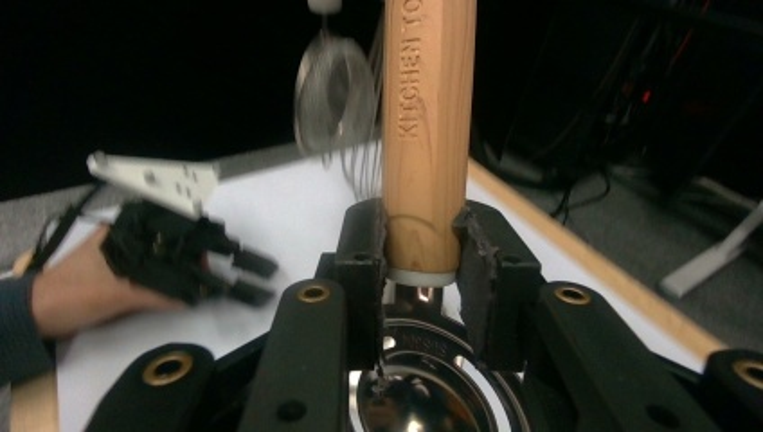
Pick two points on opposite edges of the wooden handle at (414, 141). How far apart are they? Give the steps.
Real size ≈ 2.1 cm
Opposite edges: (384, 141), (468, 143)
Size in the image = √((468 - 384)² + (143 - 141)²) = 84 px
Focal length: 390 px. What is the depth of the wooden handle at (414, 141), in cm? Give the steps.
Distance = focal length × real size / size in the image = 390 × 2.1 / 84 = 9.8 cm
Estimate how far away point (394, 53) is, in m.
0.093
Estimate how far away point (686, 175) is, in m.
1.407
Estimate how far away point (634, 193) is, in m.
1.710
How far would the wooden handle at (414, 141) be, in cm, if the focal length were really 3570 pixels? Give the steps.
Distance = focal length × real size / size in the image = 3570 × 2.1 / 84 = 89.2 cm
